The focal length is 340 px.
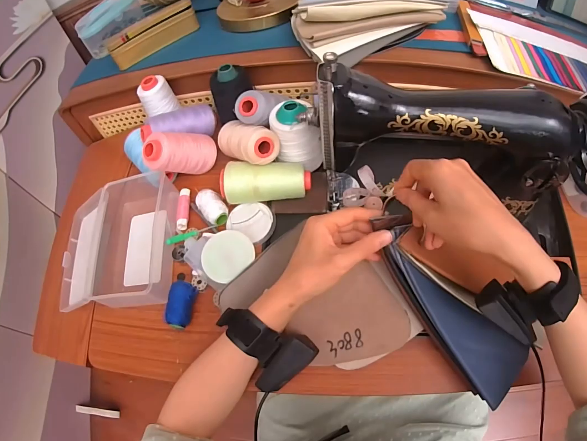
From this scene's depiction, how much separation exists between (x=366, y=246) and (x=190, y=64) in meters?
0.388

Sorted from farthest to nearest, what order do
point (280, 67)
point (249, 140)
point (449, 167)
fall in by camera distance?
1. point (280, 67)
2. point (249, 140)
3. point (449, 167)

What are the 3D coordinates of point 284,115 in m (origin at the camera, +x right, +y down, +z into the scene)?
(-0.012, -0.126, 0.396)

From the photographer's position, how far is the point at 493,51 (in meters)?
0.393

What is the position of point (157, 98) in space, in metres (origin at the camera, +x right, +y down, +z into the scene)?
(-0.203, -0.186, 0.459)

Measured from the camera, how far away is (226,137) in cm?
44.3

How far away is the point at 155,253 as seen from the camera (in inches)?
16.72

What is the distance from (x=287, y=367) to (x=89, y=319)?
0.303m

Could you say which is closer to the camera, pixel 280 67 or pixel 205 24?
pixel 280 67

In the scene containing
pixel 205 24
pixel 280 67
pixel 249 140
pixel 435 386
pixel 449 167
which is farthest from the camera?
pixel 205 24

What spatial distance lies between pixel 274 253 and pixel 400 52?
0.323 metres

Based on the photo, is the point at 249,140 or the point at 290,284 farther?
the point at 249,140

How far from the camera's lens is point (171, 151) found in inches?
15.44

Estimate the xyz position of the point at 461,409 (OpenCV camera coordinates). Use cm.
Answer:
(29.6, 32.9, 48.3)

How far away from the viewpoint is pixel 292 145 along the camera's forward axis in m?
0.417

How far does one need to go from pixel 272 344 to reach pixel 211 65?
15.52 inches

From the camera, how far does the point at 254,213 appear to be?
0.440 metres

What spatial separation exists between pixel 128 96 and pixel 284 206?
36.0 centimetres

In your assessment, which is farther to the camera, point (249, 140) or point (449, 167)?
point (249, 140)

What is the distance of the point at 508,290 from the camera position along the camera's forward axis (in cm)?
24.4

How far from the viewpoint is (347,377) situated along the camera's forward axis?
0.329 meters

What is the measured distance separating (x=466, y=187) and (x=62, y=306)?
1.738 feet

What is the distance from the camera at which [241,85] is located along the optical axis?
17.63 inches
